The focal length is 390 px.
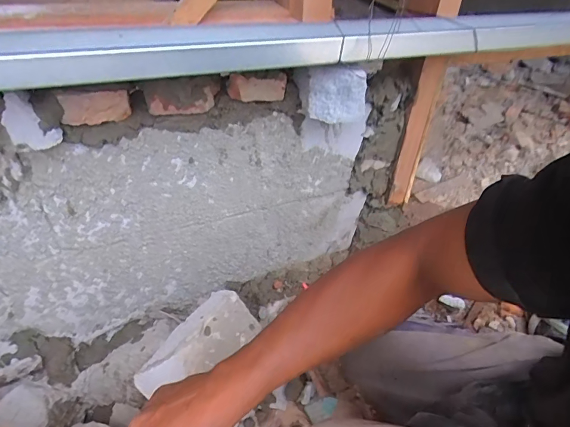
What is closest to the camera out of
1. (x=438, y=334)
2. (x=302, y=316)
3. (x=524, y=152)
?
(x=302, y=316)

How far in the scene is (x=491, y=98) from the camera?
1.728 meters

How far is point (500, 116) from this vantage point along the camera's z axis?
154.6 cm

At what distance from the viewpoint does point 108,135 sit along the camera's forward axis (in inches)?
21.18

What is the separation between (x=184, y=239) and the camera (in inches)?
28.14

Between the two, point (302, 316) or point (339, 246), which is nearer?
point (302, 316)

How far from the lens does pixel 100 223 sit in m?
0.626

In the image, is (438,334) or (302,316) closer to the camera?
(302,316)

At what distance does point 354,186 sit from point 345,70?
0.314 metres

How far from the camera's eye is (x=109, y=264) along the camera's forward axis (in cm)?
68.6

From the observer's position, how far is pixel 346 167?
771 millimetres

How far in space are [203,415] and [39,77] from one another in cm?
37.2

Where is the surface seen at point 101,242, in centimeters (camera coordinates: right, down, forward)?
(-30.0, 4.7, 64.8)

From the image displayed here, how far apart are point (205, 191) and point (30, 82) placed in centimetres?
30.6

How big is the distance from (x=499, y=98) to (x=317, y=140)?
1.437 meters

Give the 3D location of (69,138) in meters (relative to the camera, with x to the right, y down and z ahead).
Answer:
(-0.283, -0.099, 0.524)

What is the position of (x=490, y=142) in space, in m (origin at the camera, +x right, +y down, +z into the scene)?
(0.756, -0.259, 1.384)

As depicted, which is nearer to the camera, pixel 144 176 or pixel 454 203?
pixel 144 176

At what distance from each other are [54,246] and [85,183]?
127 mm

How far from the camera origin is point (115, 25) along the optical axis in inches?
18.89

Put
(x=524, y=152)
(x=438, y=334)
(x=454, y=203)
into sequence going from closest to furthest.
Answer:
(x=438, y=334) → (x=454, y=203) → (x=524, y=152)

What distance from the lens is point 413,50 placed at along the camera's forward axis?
59.8 centimetres

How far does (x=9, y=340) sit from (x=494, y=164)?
1379 mm
